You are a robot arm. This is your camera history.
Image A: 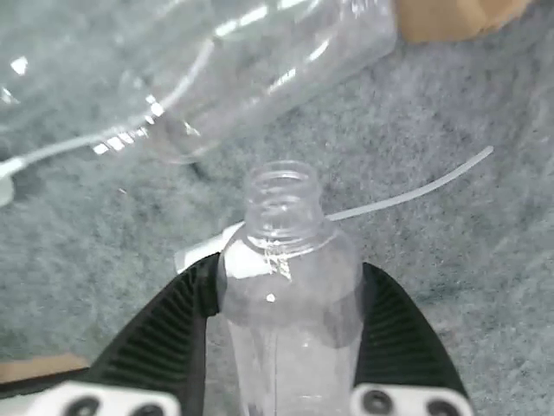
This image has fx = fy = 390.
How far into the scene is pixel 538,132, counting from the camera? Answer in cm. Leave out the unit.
18.4
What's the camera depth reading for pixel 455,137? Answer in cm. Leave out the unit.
18.1
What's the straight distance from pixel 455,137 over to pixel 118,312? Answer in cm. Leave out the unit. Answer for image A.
18.3
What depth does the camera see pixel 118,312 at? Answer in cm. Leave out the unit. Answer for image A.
19.6
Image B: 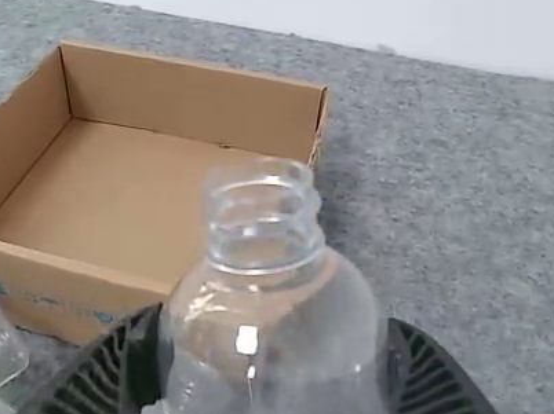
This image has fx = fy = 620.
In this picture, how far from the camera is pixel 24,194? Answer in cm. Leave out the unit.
40.3
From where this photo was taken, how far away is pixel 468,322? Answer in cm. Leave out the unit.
36.1
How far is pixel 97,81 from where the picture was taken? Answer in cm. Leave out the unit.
43.8
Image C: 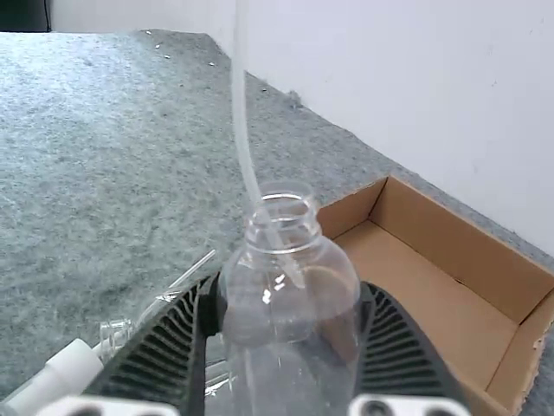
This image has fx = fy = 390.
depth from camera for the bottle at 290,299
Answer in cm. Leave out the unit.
11.0
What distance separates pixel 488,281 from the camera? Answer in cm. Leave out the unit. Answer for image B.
38.4
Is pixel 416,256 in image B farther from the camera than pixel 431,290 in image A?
Yes.
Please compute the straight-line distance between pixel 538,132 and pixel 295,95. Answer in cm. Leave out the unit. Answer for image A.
11.6
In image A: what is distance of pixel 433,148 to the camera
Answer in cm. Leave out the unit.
18.2
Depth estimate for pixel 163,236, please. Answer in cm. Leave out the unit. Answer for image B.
38.9
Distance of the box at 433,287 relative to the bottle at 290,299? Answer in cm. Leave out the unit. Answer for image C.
33.4
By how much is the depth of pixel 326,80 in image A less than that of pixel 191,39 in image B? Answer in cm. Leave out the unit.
40.9
